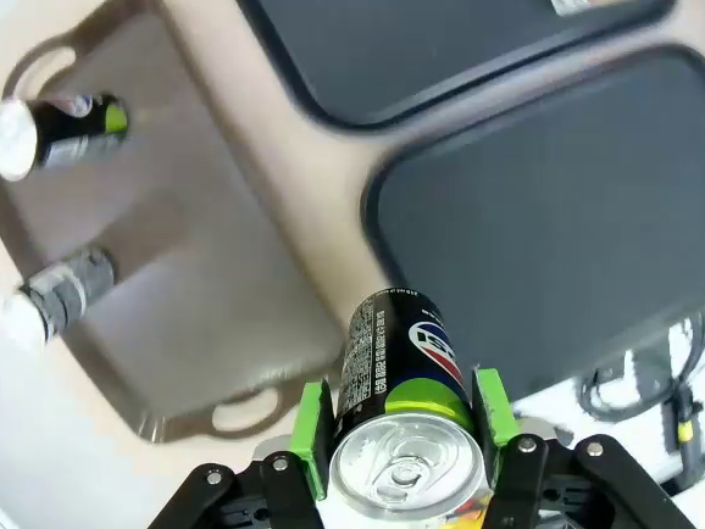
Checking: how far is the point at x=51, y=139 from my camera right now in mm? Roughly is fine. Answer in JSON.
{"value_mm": 231}
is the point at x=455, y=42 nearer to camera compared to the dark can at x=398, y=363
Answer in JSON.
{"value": false}
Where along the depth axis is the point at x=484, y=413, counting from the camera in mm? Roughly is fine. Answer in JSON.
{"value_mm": 130}
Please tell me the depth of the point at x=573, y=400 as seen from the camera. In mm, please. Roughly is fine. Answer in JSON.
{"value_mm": 579}
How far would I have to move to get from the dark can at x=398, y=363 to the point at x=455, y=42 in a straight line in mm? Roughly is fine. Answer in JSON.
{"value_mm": 243}
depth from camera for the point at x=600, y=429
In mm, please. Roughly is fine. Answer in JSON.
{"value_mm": 601}
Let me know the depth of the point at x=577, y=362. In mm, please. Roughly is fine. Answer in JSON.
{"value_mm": 383}
